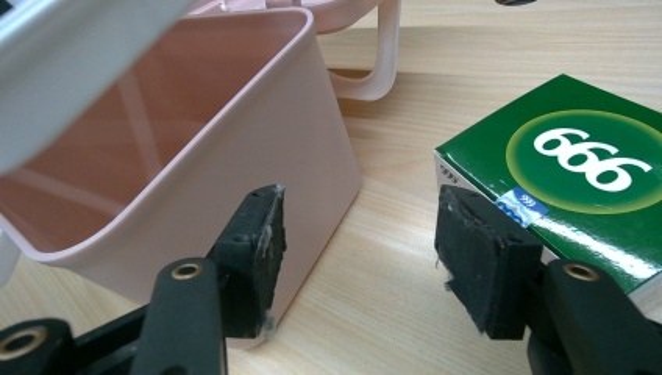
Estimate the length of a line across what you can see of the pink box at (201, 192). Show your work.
True size ≈ 13.8 cm
Opposite edges: (98, 283), (329, 81)
Size in pixels = √((329 − 98)² + (283 − 81)²) = 307 px
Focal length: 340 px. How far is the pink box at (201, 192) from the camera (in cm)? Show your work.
Depth = focal length × true size / size in pixels = 340 × 13.8 / 307 = 15.3 cm
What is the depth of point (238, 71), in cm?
24.1
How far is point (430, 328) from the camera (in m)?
0.178
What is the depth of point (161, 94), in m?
0.303
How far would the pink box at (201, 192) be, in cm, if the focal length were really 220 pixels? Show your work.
Depth = focal length × true size / size in pixels = 220 × 13.8 / 307 = 9.9 cm
